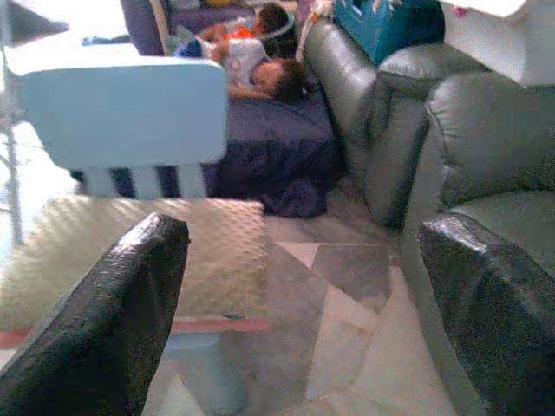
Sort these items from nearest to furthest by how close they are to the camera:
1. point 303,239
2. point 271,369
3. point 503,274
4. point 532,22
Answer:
point 503,274, point 532,22, point 271,369, point 303,239

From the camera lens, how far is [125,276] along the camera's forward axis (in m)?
0.067

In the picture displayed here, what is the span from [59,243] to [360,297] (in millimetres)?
736

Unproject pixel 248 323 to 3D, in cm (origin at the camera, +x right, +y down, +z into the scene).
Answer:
(-4.6, 18.6, 54.9)

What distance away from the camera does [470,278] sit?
0.078 m

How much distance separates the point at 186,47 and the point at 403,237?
1057 mm

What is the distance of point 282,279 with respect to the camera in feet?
3.325

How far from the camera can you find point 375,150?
3.316ft

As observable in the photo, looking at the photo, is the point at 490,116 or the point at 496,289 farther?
the point at 490,116

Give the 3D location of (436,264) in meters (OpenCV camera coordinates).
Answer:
(0.042, 0.016, 0.093)

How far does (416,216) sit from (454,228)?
787mm

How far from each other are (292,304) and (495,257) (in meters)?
0.924

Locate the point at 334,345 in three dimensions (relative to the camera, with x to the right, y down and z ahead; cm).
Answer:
(14.1, 35.3, 88.3)

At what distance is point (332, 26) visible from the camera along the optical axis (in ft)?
4.441

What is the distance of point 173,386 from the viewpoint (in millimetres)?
816

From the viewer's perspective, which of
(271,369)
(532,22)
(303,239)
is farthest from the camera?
(303,239)

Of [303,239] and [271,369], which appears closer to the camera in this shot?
[271,369]

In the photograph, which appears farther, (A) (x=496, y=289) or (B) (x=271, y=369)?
(B) (x=271, y=369)

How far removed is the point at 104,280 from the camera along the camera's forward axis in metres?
0.066

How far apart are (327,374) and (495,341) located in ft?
2.808

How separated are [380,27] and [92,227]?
862mm

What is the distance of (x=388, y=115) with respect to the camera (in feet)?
2.999

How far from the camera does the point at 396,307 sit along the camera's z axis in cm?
95.4
